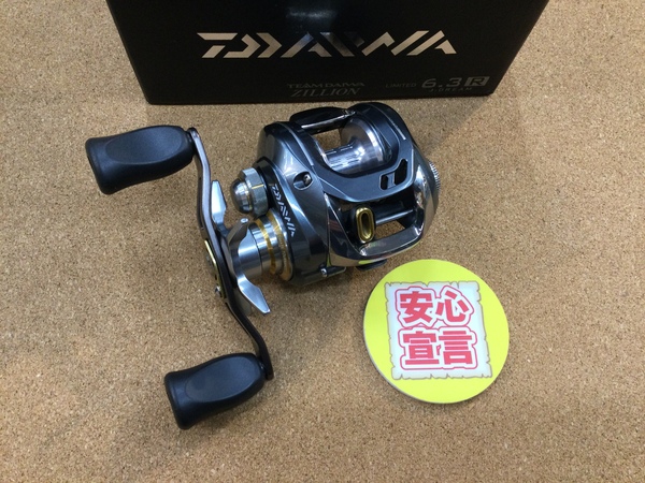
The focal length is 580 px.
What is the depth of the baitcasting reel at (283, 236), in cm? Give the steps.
Edge pixels: (105, 194), (379, 102)
Physical size: about 11.0 cm
Apparent size = sqrt((379 - 105)^2 + (194 - 102)^2) = 289 px
Distance = focal length * physical size / apparent size = 580 * 11.0 / 289 = 22.1 cm
